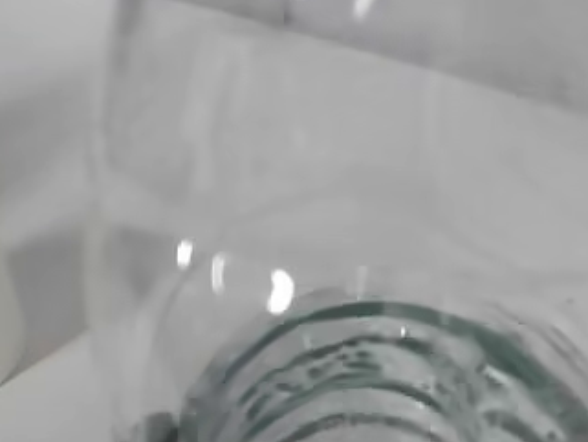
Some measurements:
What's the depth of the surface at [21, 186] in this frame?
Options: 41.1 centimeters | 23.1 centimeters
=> 41.1 centimeters
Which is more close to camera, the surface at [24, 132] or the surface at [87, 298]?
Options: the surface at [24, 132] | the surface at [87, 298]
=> the surface at [87, 298]
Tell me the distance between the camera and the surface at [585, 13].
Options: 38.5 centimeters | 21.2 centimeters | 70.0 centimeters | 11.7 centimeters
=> 38.5 centimeters
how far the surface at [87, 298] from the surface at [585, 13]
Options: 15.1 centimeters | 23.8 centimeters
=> 23.8 centimeters
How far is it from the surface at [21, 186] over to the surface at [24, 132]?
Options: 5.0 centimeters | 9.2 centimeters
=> 5.0 centimeters
